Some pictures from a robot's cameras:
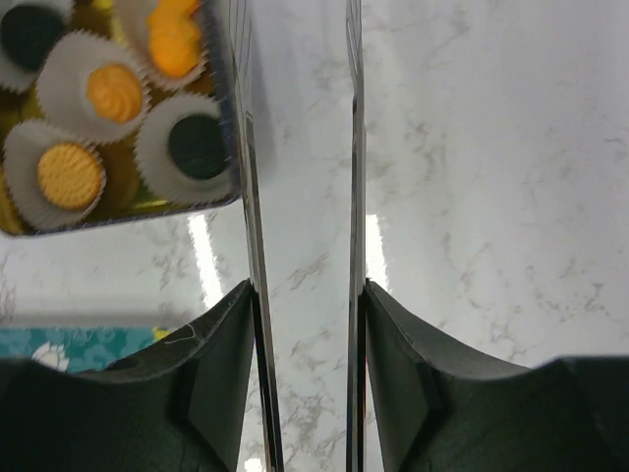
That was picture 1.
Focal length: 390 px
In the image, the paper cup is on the left.
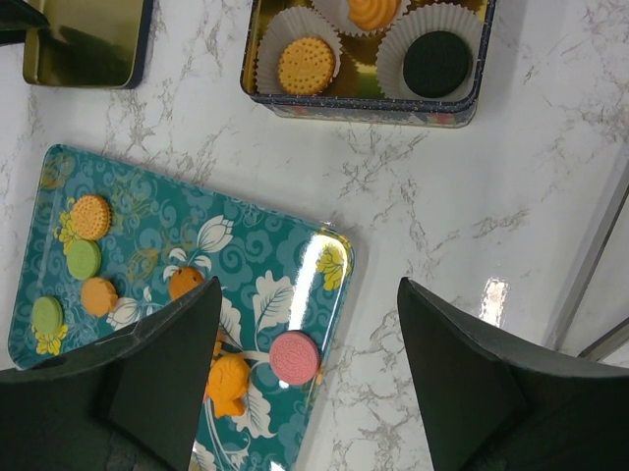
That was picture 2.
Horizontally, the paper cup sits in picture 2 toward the right.
